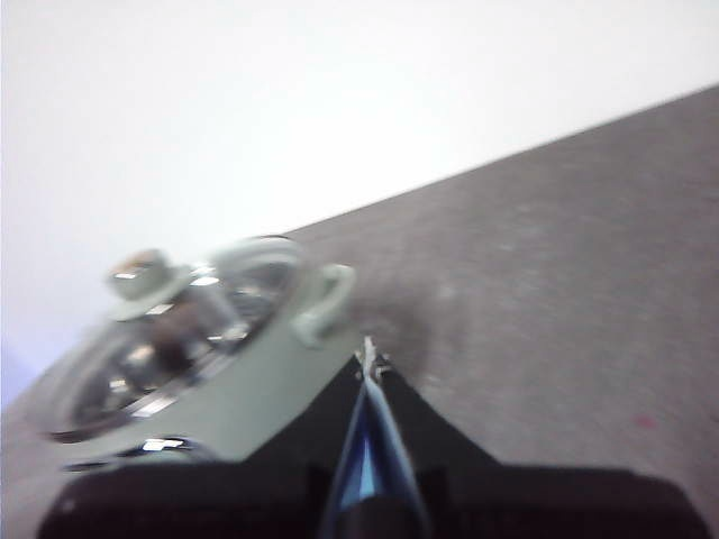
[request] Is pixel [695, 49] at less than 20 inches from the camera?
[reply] no
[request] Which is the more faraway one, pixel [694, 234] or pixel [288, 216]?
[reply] pixel [288, 216]
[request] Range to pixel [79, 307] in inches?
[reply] 46.0
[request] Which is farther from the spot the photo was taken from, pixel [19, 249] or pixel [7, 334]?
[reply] pixel [7, 334]
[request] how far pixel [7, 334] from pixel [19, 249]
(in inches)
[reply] 12.8
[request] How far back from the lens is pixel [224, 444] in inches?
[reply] 12.4
